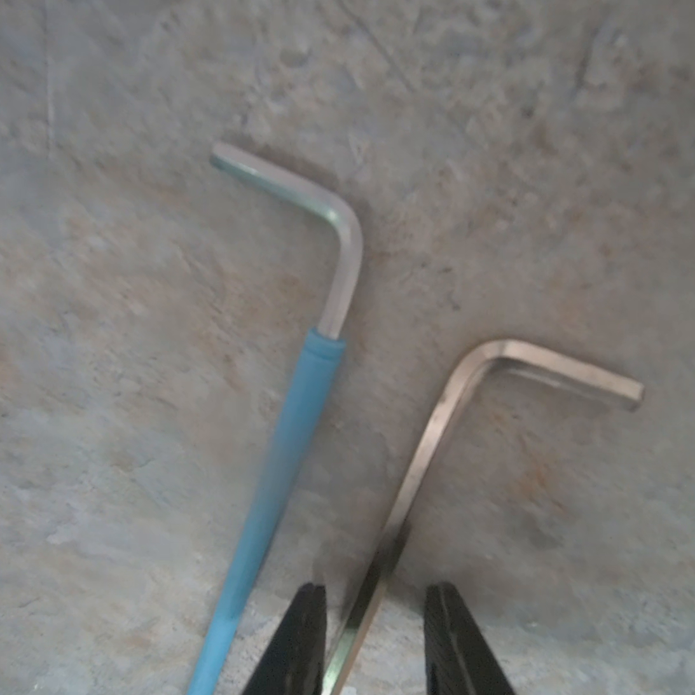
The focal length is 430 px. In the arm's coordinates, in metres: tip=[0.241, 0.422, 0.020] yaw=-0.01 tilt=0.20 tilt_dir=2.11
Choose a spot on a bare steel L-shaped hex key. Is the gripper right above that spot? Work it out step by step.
Bare steel L-shaped hex key: pixel (443, 418)
Where the gripper would land: (382, 592)
Error right in the picture ≈ 0.012 m
Error up in the picture ≈ 0.041 m
Picture right, in the arm's axes = (cos(yaw), sin(yaw)) = (cos(-0.01), sin(-0.01)) = (1.000, -0.010)
Picture up, in the arm's axes = (-sin(yaw), cos(yaw)) = (0.010, 1.000)
Move = error right × picture right + error up × picture up = 0.012 × (1.000, -0.010) + 0.041 × (0.010, 1.000) = (0.012, 0.041) m
Target = tip + move = (0.241, 0.422) + (0.012, 0.041) = (0.253, 0.463) m
Distance to move = √(0.012² + 0.041²) = 0.043 m
Lined up (within 0.02 m)? 0.043 ≥ 0.02, so no
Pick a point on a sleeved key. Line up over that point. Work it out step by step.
Sleeved key: pixel (275, 470)
Where the gripper would land: (382, 592)
Error right in the picture ≈ -0.020 m
Error up in the picture ≈ 0.031 m
Picture right, in the arm's axes = (cos(yaw), sin(yaw)) = (cos(-0.01), sin(-0.01)) = (1.000, -0.010)
Picture up, in the arm's axes = (-sin(yaw), cos(yaw)) = (0.010, 1.000)
Move = error right × picture right + error up × picture up = -0.020 × (1.000, -0.010) + 0.031 × (0.010, 1.000) = (-0.020, 0.031) m
Target = tip + move = (0.241, 0.422) + (-0.020, 0.031) = (0.221, 0.453) m
Distance to move = √((-0.020)² + 0.031²) = 0.037 m
Lined up before the move (within 0.02 m)? 0.037 ≥ 0.02, so no
